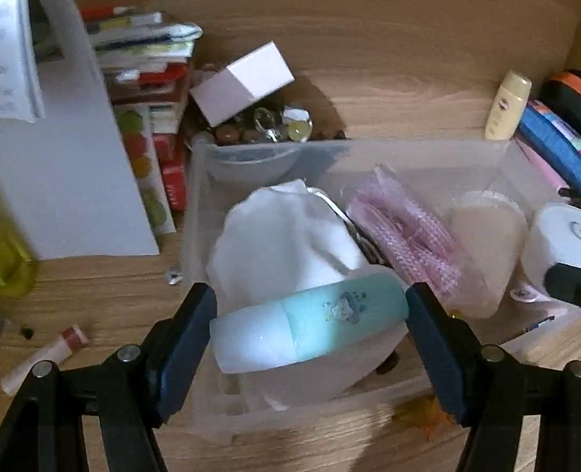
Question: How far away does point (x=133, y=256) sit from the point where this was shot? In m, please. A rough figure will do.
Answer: Depth: 0.23 metres.

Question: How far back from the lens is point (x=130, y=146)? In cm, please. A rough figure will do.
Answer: Somewhere near 19 centimetres.

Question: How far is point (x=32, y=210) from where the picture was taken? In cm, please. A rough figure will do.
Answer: Roughly 18 centimetres.

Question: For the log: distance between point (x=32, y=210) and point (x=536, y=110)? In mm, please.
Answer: Just about 518 millimetres.

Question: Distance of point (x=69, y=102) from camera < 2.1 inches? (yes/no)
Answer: no

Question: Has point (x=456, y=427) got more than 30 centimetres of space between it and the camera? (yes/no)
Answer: no

